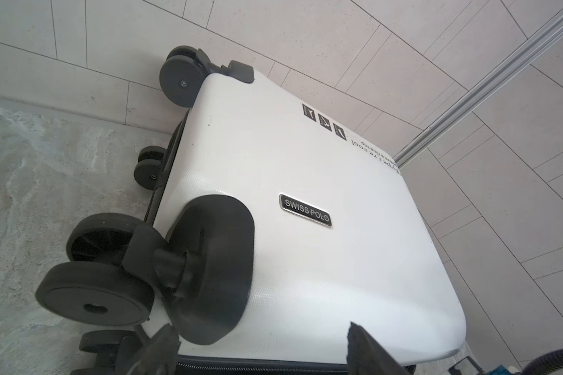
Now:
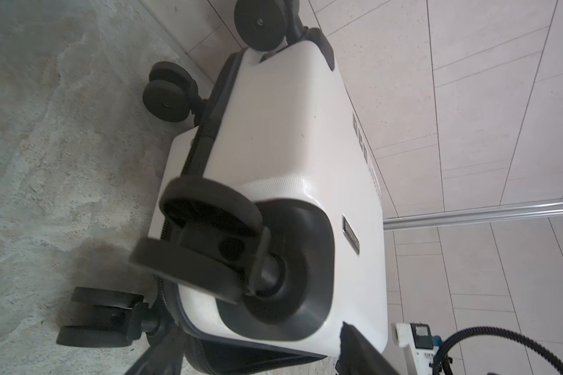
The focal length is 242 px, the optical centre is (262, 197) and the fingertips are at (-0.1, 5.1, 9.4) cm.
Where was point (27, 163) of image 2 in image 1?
[1, 271]
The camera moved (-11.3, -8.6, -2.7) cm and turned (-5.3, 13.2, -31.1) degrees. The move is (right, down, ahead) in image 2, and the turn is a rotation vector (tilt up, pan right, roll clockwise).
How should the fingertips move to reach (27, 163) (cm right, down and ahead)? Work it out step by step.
Match in image 1: (1, 271)
Lens distortion: small
Without the rotation = (1, 271) rotated by (5.3, -13.2, 31.1) degrees = (-159, 53)
Parallax in x = -159 − 27 = -186 px
Pixels from centre = -159 − 262 = -421 px
Depth = (focal length × move right − pixels from centre × move ahead) ÷ parallax = (242 × (-11.3) − (-421) × (-2.7)) ÷ (-186) = (-2734.6 − 1136.7) ÷ (-186) = -3871.3 ÷ (-186) = 20.8 cm
Right of the camera ≈ -20.3 cm
Down from the camera ≈ -2.8 cm
From the fingertips = (right, down, depth) − fingertips = (-20.3, -2.8, 20.8) − (-0.1, 5.1, 9.4) = (-20.2, -7.9, 11.4) cm
Between the fingers? no
